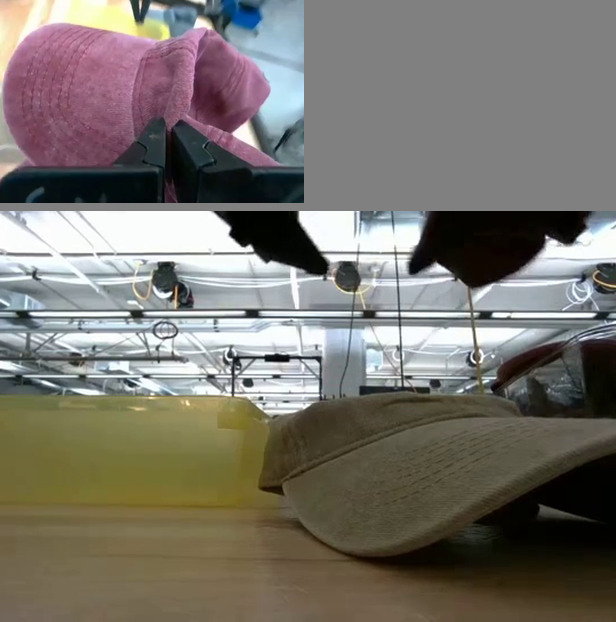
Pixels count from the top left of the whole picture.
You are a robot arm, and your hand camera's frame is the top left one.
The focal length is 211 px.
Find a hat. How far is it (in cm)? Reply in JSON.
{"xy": [86, 85], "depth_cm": 11.4}
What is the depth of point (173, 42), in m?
0.117
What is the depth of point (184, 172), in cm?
7.2
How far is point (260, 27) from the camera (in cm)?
263.5
